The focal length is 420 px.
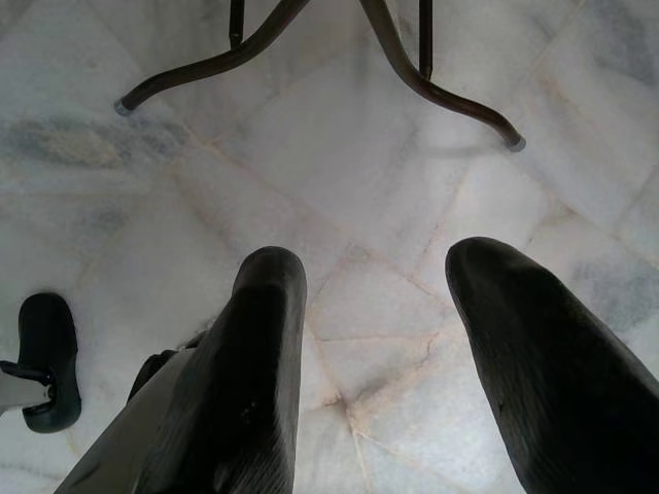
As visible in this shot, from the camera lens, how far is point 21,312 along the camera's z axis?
59.7cm

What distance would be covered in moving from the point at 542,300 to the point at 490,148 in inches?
26.34

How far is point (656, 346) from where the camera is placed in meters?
0.68

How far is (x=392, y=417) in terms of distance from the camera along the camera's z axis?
634mm

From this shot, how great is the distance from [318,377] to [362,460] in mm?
144

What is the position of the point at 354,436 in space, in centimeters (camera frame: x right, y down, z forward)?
(3.8, 29.4, 62.9)

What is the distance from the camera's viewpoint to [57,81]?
0.63m

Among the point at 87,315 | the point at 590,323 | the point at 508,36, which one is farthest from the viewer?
the point at 508,36

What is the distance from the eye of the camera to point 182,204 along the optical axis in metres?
0.63

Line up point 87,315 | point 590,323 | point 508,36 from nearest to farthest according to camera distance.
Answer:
point 590,323
point 87,315
point 508,36

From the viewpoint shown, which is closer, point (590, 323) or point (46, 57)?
point (590, 323)

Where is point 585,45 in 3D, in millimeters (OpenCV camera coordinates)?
(440, -340, 709)

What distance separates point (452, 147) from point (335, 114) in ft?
0.65

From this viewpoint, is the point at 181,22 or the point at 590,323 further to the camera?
the point at 181,22

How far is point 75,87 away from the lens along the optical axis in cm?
63.4

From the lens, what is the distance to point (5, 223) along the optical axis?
24.02 inches

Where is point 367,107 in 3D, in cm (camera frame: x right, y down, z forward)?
(6.0, -21.7, 66.3)

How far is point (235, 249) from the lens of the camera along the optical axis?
0.63m

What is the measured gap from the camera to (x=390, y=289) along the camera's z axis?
64.5 centimetres

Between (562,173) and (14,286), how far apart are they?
0.87 m

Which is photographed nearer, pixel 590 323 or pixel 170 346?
pixel 590 323

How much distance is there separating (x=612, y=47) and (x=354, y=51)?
45.1cm

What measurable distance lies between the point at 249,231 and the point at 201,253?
0.08m
